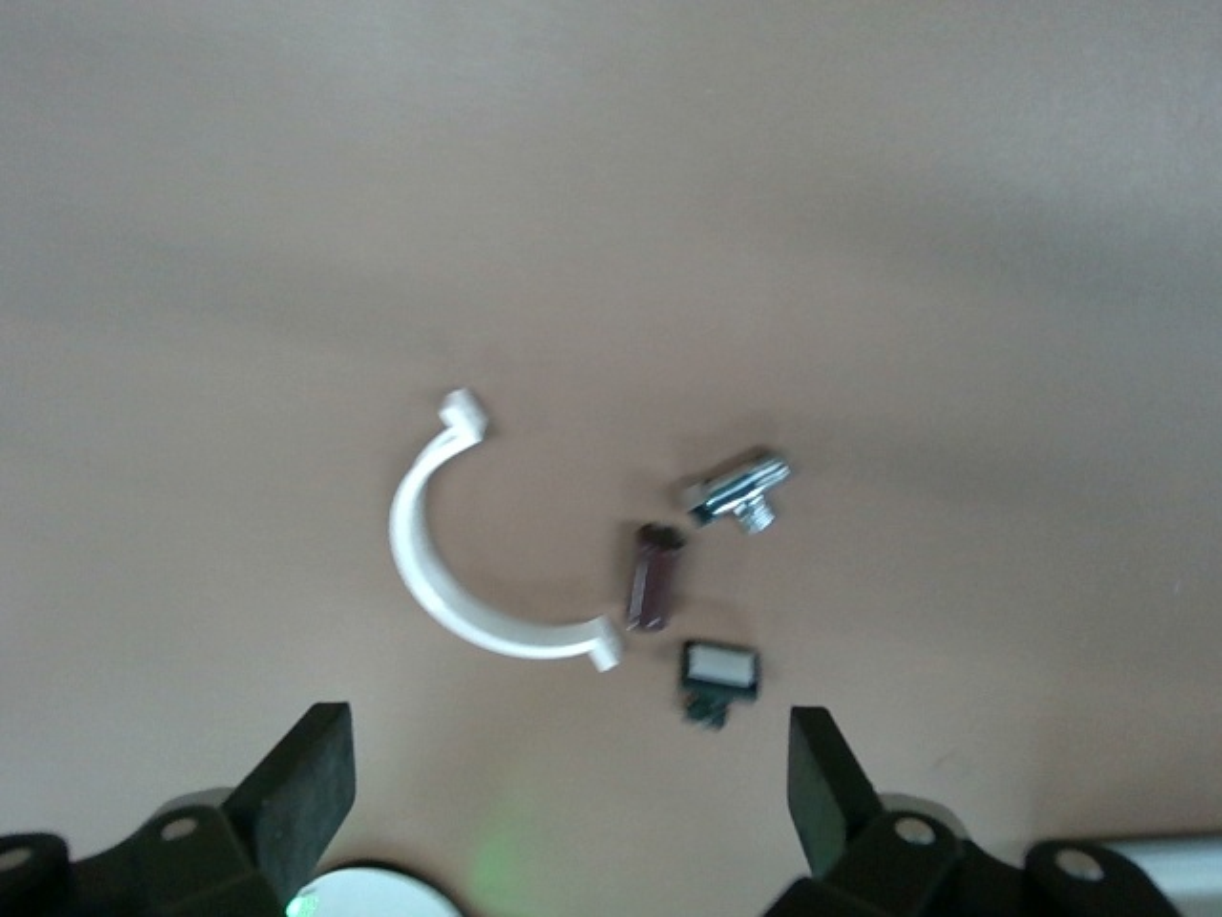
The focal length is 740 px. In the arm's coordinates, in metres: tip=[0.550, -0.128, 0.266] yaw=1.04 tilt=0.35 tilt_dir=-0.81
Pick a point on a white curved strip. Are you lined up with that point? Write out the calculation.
White curved strip: at (478, 621)
Spot straight below the gripper: (644, 379)
Error right in the picture ≈ -0.108 m
Error up in the picture ≈ -0.161 m
Picture right, in the arm's axes = (cos(yaw), sin(yaw)) = (cos(1.04), sin(1.04)) = (0.506, 0.862)
Picture up, in the arm's axes = (-sin(yaw), cos(yaw)) = (-0.862, 0.506)
Move = error right × picture right + error up × picture up = -0.108 × (0.506, 0.862) + (-0.161) × (-0.862, 0.506) = (0.084, -0.175) m
Goal = tip + move = (0.550, -0.128) + (0.084, -0.175) = (0.634, -0.303) m
Distance to move = √(0.084² + (-0.175)²) = 0.194 m
Lined up (within 0.02 m)? 0.194 ≥ 0.02, so no
